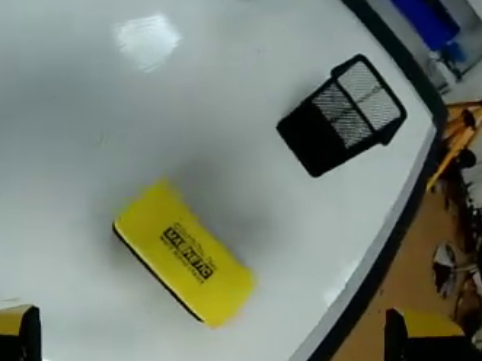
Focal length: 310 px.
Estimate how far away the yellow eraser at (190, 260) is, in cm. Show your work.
True size ≈ 10.9 cm
Edges: (134, 200), (236, 310)
Size in the image = √((236 - 134)² + (310 - 200)²) = 150 px
Distance = focal length · true size / size in the image = 310 · 10.9 / 150 = 22.5 cm
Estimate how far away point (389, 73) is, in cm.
46.5
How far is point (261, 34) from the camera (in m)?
0.36
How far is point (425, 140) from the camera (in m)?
0.44
